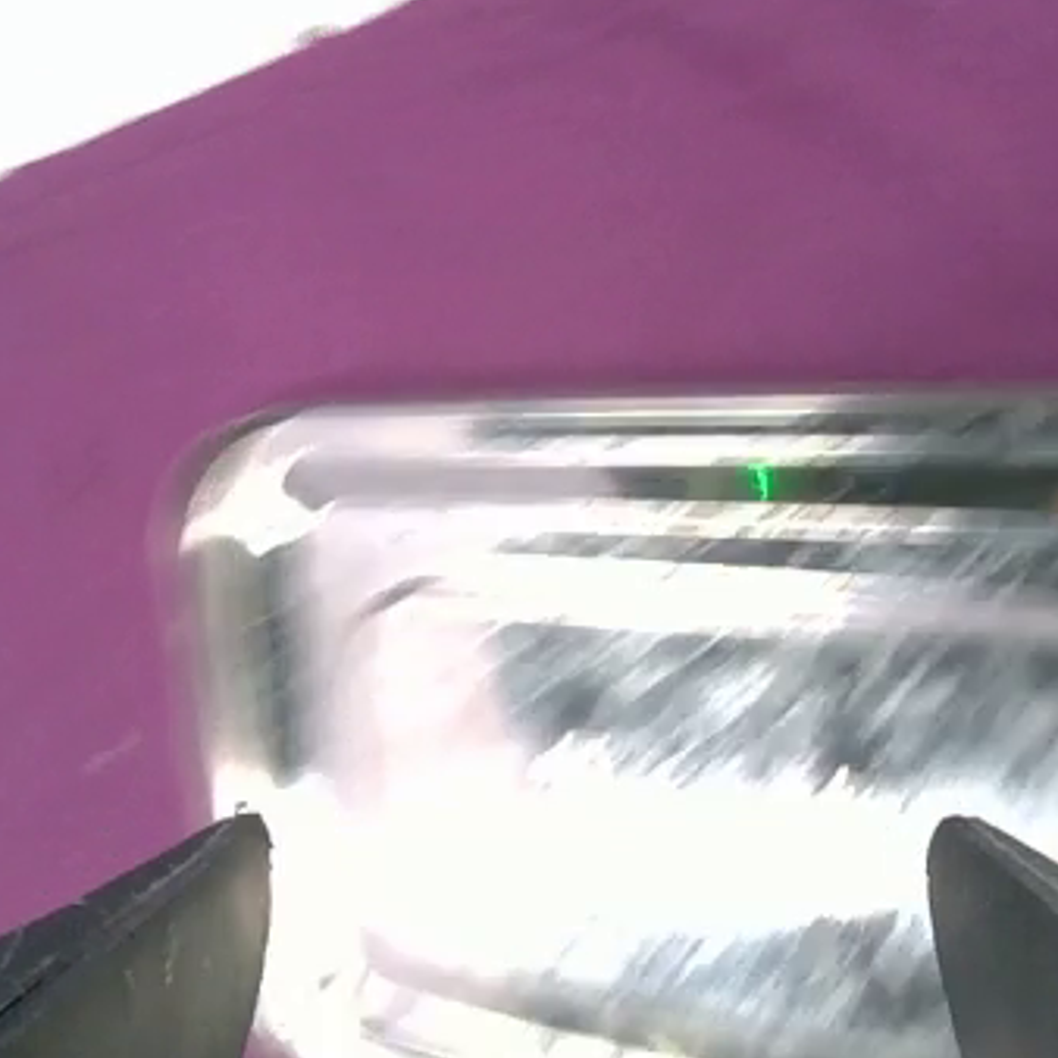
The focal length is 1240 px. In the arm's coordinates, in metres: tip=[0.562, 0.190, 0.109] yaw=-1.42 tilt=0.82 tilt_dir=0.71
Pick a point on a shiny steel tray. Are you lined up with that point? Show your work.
Shiny steel tray: at (602, 699)
Going straight down, the gripper lands at: (836, 709)
Error right in the picture ≈ -0.048 m
Error up in the picture ≈ -0.004 m
Picture right, in the arm's axes = (cos(yaw), sin(yaw)) = (cos(-1.42), sin(-1.42)) = (0.150, -0.989)
Picture up, in the arm's axes = (-sin(yaw), cos(yaw)) = (0.989, 0.150)
Move = error right × picture right + error up × picture up = -0.048 × (0.150, -0.989) + (-0.004) × (0.989, 0.150) = (-0.011, 0.047) m
New position = tip + move = (0.562, 0.190) + (-0.011, 0.047) = (0.551, 0.237) m
Length of the move = √((-0.011)² + 0.047²) = 0.048 m
Lined up (within 0.02 m)? 0.048 ≥ 0.02, so no
